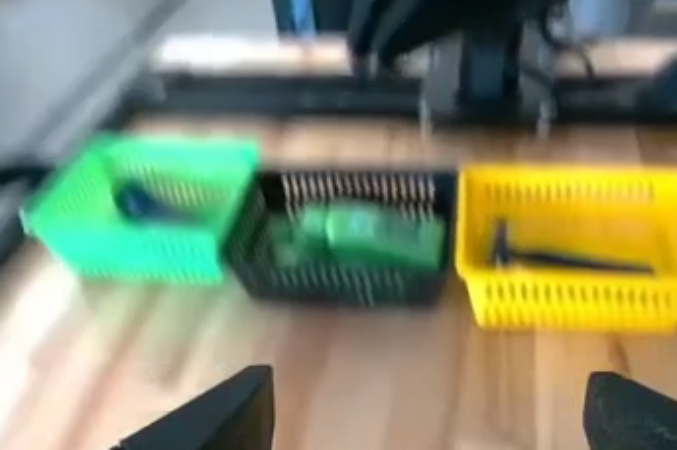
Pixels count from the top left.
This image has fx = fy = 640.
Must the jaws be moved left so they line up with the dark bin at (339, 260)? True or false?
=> True.
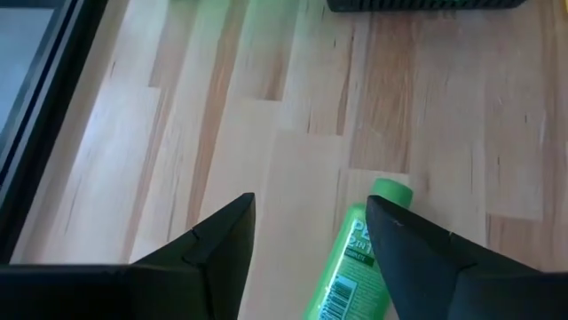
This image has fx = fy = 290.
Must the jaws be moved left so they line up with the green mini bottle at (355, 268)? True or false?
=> False.
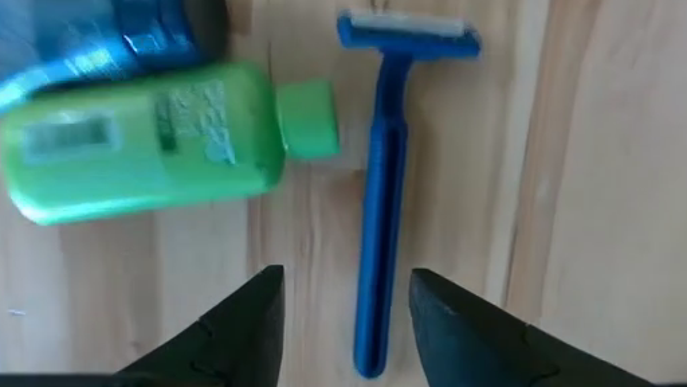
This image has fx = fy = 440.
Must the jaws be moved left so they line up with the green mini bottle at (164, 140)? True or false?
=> True.
